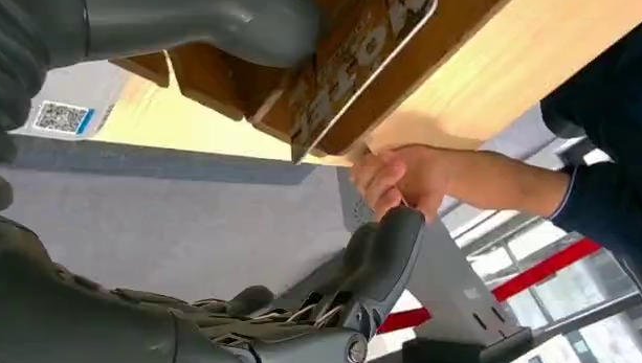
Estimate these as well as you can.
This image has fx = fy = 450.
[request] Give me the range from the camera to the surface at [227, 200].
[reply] 208.0 centimeters
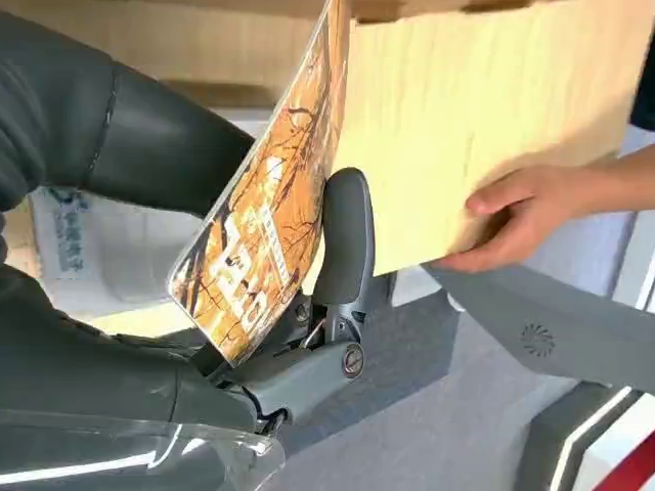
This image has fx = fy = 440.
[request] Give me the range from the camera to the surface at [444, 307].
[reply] 180.1 centimeters
